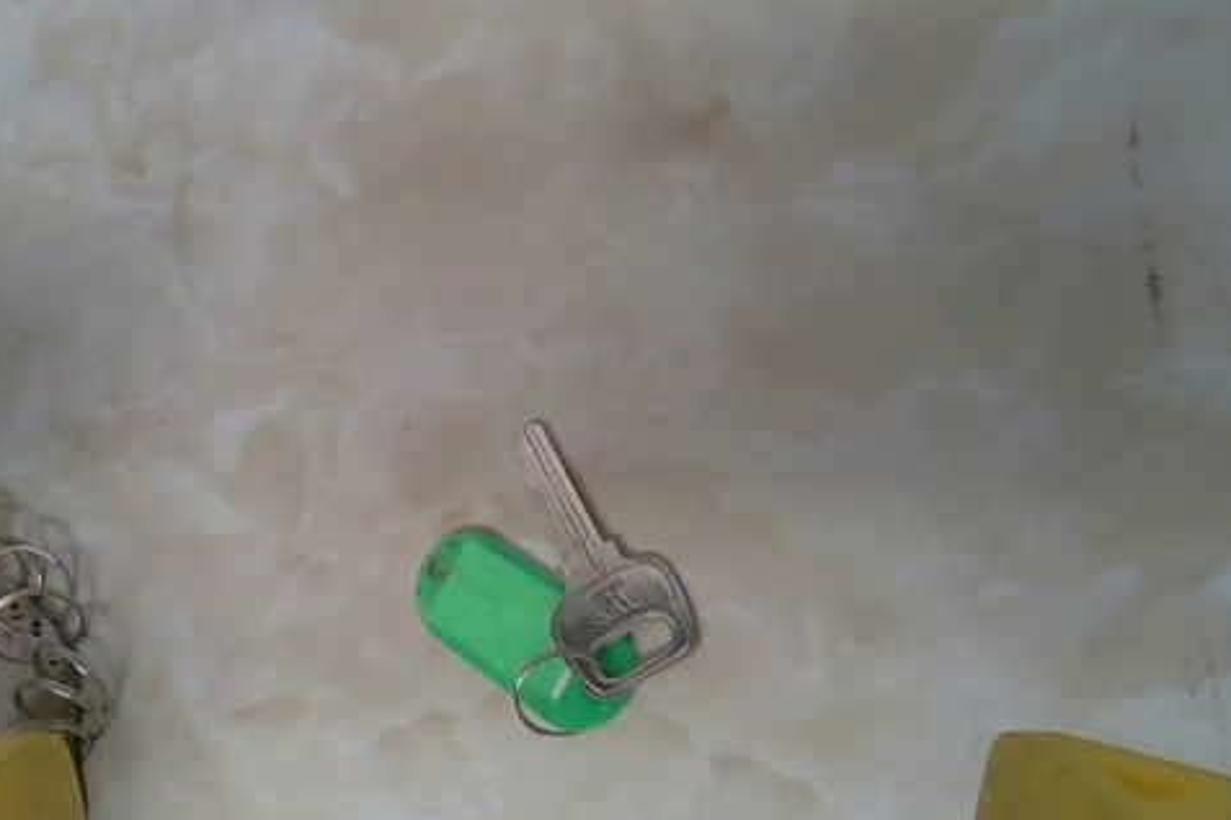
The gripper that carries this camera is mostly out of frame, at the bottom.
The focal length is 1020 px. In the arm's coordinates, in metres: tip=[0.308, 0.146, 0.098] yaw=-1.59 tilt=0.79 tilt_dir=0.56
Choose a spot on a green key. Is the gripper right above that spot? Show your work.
Green key: pixel (486, 596)
Going straight down, the gripper lands at: (783, 695)
Offset right in the image ≈ -0.055 m
Offset up in the image ≈ 0.016 m
Image right, in the arm's axes = (cos(yaw), sin(yaw)) = (cos(-1.59), sin(-1.59)) = (-0.019, -1.000)
Image up, in the arm's axes = (-sin(yaw), cos(yaw)) = (1.000, -0.019)
Move = offset right × image right + offset up × image up = -0.055 × (-0.019, -1.000) + 0.016 × (1.000, -0.019) = (0.017, 0.055) m
Goal = tip + move = (0.308, 0.146) + (0.017, 0.055) = (0.325, 0.201) m
Distance to move = √(0.017² + 0.055²) = 0.058 m
Lined up (within 0.02 m)? 0.058 ≥ 0.02, so no
